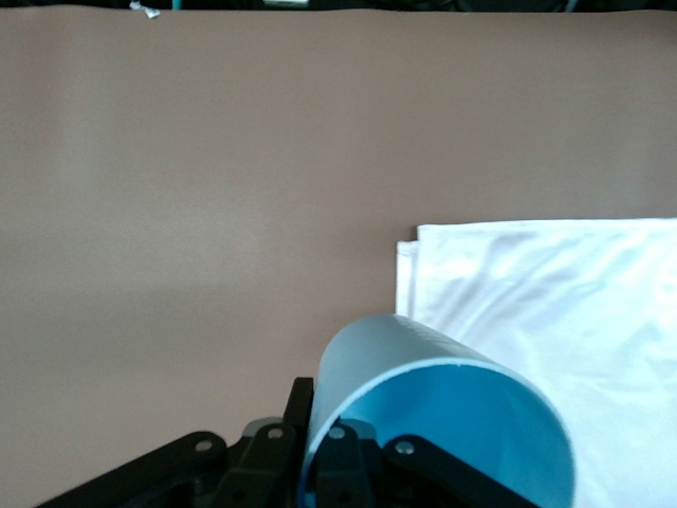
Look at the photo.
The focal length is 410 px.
**distance camera pixel (272, 139)
[inches]**
14.5 inches

**From the camera, how far is pixel (349, 98)? [inches]**
14.5 inches

**What is the depth value of pixel (555, 288)? [inches]**
14.7 inches

**Camera-to-pixel (123, 231) range? [inches]**
14.5 inches

**I'm checking: pixel (597, 92) further than 6.2 inches from the camera?**
yes

**What's the length of the vector from pixel (276, 333) to pixel (272, 139)? [inches]**
6.9 inches

**please estimate depth for pixel (632, 367)
[inches]**
14.9 inches

